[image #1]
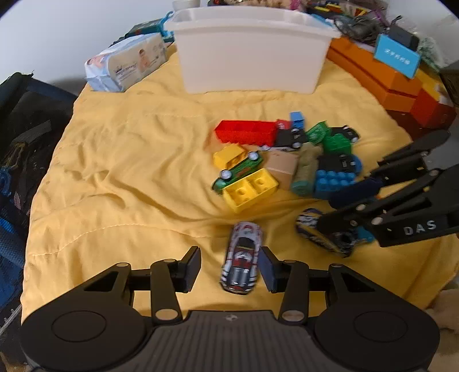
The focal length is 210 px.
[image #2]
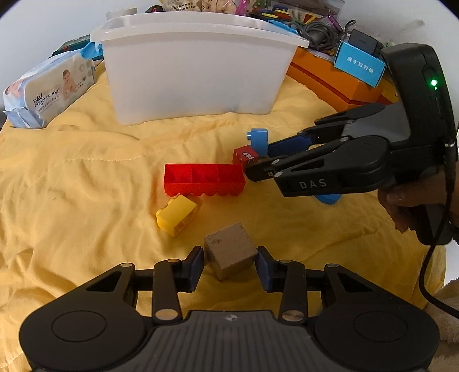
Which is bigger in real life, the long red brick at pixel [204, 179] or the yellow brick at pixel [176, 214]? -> The long red brick.
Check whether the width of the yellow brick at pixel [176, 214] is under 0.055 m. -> Yes.
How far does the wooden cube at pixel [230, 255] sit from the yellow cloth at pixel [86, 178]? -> 0.168 m.
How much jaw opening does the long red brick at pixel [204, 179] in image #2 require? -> 0.028 m.
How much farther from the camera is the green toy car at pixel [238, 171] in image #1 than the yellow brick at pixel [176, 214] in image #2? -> 0.042 m.
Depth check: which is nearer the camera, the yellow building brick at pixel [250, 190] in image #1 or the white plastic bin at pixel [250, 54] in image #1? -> The yellow building brick.
